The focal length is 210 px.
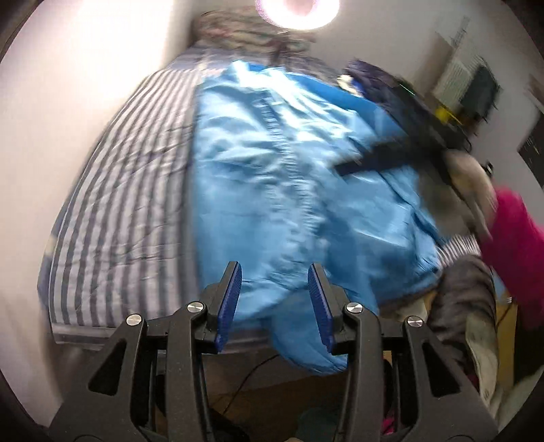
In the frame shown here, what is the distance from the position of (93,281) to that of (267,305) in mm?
192

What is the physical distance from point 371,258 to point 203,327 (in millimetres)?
248

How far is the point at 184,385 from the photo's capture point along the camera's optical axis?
0.04m

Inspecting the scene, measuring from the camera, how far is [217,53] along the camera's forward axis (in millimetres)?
762

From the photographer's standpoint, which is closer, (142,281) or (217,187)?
(142,281)

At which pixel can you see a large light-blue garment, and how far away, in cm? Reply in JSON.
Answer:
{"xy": [292, 169], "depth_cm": 31.9}

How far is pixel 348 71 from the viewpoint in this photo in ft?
1.74

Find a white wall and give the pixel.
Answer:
(85, 85)

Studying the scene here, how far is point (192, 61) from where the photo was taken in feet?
2.09

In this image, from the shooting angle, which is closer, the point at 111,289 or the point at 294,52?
the point at 111,289

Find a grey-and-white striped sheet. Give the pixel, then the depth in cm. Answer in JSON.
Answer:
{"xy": [129, 190], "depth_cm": 23.6}

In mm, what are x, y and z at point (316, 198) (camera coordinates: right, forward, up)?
(65, 298, 33)

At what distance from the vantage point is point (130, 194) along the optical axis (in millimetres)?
233

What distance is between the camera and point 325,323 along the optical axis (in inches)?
3.00

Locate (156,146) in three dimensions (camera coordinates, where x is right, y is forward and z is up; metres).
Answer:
(-0.185, 0.290, 0.120)

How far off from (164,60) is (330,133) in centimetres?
66.5

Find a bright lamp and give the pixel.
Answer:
(295, 10)

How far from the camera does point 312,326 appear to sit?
0.19 metres

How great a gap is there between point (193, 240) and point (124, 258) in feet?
0.28

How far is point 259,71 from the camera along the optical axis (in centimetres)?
55.0

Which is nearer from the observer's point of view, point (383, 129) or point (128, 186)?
point (128, 186)
